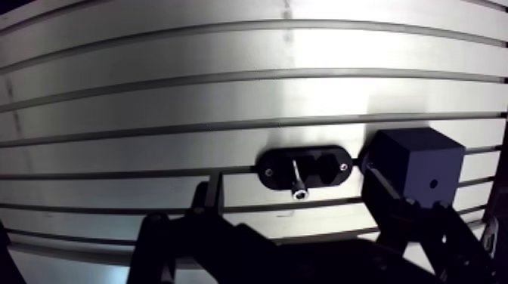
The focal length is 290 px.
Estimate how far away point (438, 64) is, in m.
0.27
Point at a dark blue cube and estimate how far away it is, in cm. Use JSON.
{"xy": [420, 165], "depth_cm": 23.5}
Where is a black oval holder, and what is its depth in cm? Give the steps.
Position in the image: (302, 169)
Edges: (255, 171), (353, 164)
Apparent size = √((353 - 255)² + (171 - 164)²) = 98 px
Real size ≈ 10.7 cm
Depth = focal length · real size / apparent size = 290 · 10.7 / 98 = 31.7 cm
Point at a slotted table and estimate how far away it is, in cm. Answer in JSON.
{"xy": [151, 98], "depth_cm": 28.7}
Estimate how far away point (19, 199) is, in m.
0.33
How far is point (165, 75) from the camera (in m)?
0.28
